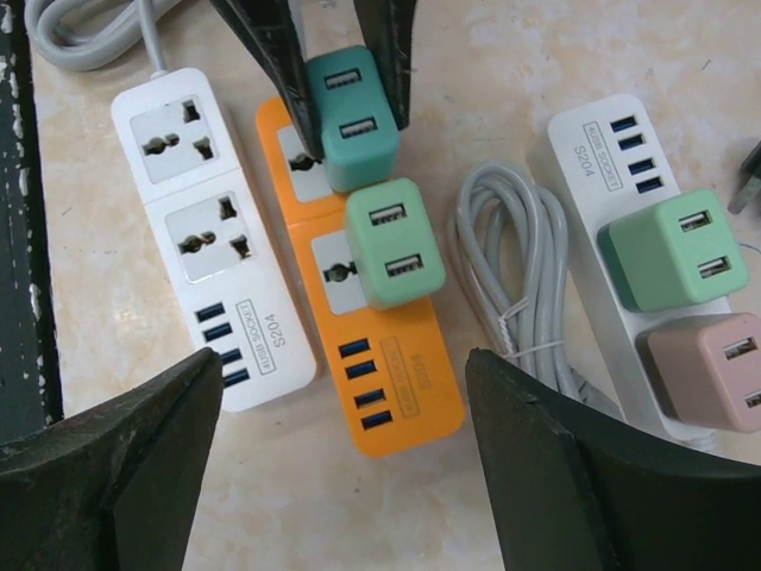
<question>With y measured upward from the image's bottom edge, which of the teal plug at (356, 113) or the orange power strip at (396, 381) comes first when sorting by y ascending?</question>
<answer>The orange power strip.</answer>
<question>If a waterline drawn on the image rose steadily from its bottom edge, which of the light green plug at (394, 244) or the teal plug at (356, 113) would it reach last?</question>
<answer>The teal plug.</answer>
